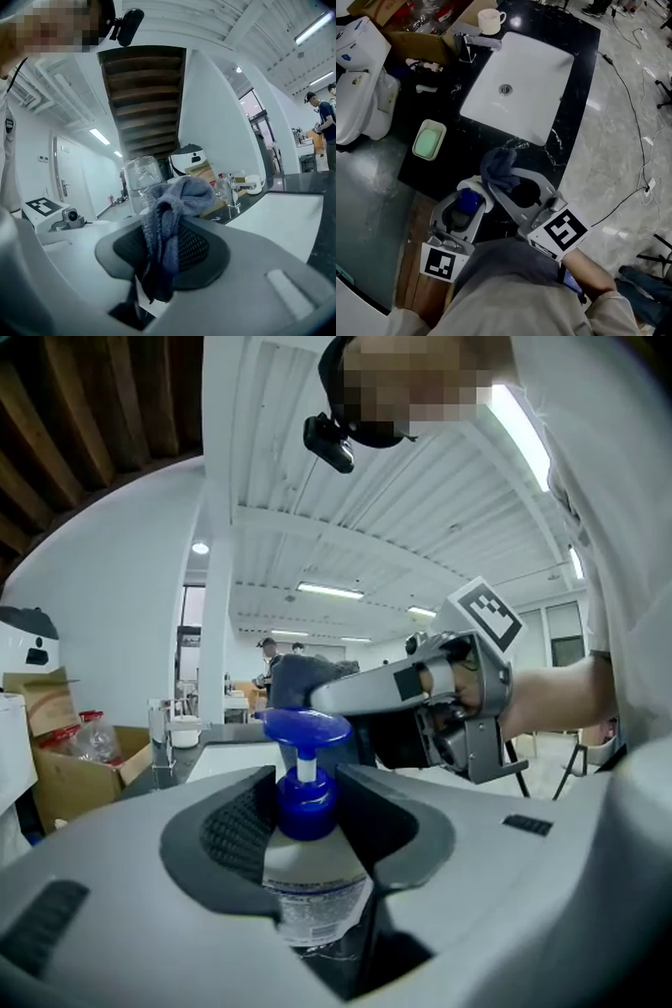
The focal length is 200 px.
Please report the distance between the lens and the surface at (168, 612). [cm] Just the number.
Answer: 88.4
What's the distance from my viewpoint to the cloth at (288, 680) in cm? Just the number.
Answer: 15.7
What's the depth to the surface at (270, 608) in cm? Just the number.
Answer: 419.2
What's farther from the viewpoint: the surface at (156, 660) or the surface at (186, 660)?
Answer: surface at (186, 660)
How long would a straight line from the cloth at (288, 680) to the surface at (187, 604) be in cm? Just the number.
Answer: 743.7
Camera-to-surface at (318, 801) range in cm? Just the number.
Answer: 8.6
